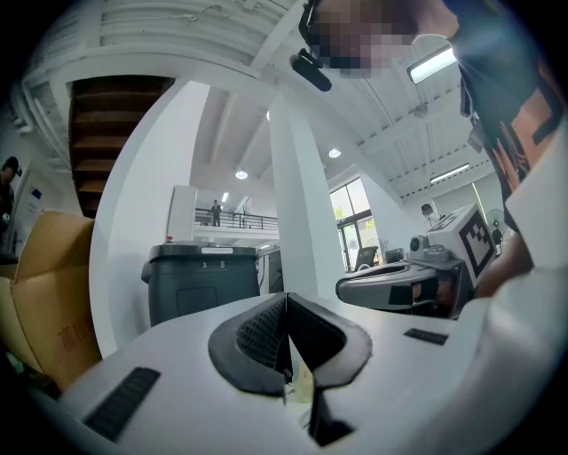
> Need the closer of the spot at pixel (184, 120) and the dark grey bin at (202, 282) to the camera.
dark grey bin at (202, 282)
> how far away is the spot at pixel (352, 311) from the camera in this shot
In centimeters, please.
6.9
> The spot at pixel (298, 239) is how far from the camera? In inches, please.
24.2
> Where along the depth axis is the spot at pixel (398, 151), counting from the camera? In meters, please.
1.775
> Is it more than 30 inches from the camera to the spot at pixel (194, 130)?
Yes.
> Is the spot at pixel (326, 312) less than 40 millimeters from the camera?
No.
